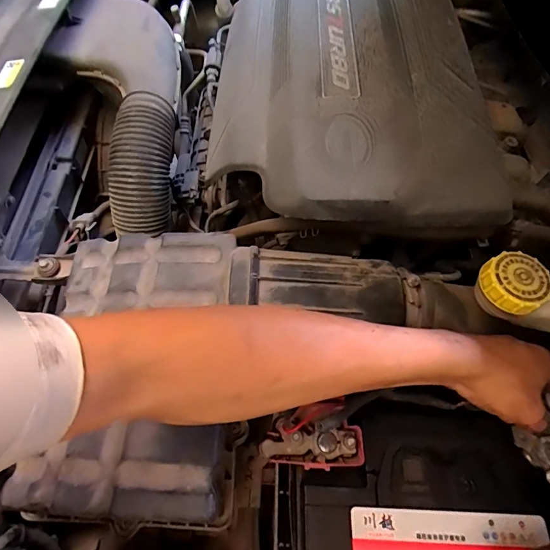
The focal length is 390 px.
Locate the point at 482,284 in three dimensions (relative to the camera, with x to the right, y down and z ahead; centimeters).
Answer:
(17.6, 0.7, 34.7)

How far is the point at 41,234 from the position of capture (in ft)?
1.595

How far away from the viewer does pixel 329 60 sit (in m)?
0.480

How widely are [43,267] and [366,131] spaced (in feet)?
1.271

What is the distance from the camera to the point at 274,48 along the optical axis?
1.691 feet

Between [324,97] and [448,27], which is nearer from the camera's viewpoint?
[324,97]

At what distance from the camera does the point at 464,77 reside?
48.3cm

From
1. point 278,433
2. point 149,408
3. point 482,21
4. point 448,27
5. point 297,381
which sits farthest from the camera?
point 482,21

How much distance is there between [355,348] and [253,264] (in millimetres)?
165

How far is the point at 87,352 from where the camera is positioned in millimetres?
183

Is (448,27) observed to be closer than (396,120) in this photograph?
No

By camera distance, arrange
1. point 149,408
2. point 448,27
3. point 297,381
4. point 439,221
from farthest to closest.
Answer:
point 448,27 > point 439,221 > point 297,381 > point 149,408

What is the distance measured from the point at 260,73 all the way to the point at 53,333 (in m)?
0.439

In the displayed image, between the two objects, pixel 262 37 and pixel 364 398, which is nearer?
pixel 364 398

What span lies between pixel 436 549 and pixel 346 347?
0.621 ft

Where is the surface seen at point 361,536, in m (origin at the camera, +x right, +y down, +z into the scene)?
(0.065, 0.198, 0.314)

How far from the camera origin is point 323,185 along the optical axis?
39.2cm

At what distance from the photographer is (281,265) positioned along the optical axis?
0.401m

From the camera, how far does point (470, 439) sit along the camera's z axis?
1.157ft

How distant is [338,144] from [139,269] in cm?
24.7

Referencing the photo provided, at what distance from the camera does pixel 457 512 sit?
0.326m

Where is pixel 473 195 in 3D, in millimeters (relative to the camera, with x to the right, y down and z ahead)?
(197, -80, 400)

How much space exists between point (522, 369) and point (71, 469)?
0.357 meters
